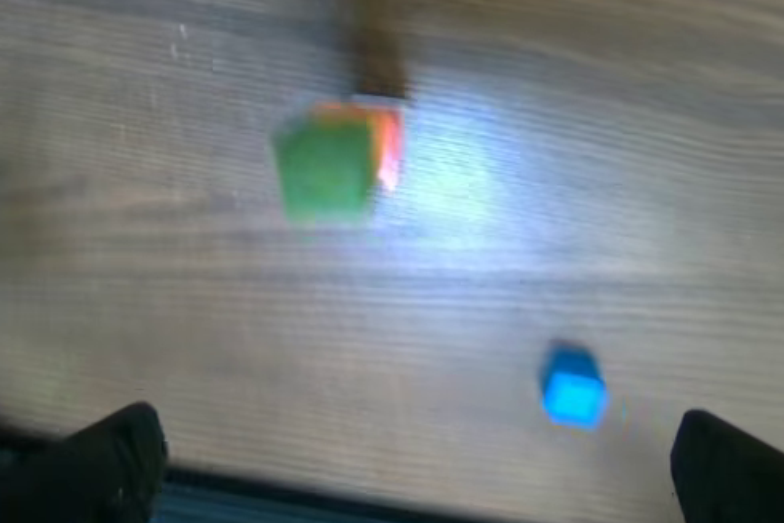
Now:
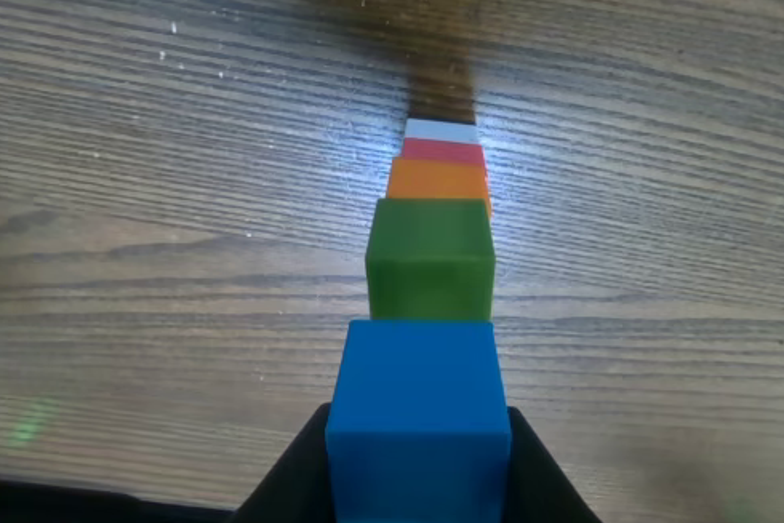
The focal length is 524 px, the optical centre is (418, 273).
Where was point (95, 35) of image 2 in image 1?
[127, 34]
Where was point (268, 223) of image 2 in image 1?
[249, 183]
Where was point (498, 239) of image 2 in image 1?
[435, 197]
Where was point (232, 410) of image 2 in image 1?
[221, 359]
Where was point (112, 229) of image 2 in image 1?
[131, 189]
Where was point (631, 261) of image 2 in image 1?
[547, 218]
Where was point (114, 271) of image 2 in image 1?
[130, 226]
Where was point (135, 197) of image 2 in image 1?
[149, 162]
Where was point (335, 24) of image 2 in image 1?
[299, 23]
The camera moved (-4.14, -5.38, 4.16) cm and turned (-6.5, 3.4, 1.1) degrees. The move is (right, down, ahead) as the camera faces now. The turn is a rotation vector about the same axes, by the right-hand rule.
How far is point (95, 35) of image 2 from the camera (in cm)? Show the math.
Same point in image 1: (127, 34)
Lens distortion: small
Without the rotation = (127, 34) rotated by (6.5, -3.4, -1.1) degrees = (59, -46)
Shift in y = -46 − 35 = -81 px
Pixels from centre = -46 − 273 = -319 px
Depth = (focal length × move down − pixels from centre × move ahead) ÷ shift = (524 × (-5.38) − (-319) × 4.16) ÷ (-81) = (-2819.12 − (-1327.04)) ÷ (-81) = -1492.08 ÷ (-81) = 18.4 cm
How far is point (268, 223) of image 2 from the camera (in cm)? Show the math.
Same point in image 1: (249, 183)
Lens distortion: small
Without the rotation = (249, 183) rotated by (6.5, -3.4, -1.1) degrees = (207, 121)
Shift in y = 121 − 223 = -102 px
Pixels from centre = 121 − 273 = -152 px
Depth = (focal length × move down − pixels from centre × move ahead) ÷ shift = (524 × (-5.38) − (-152) × 4.16) ÷ (-102) = (-2819.12 − (-632.32)) ÷ (-102) = -2186.8 ÷ (-102) = 21.4 cm
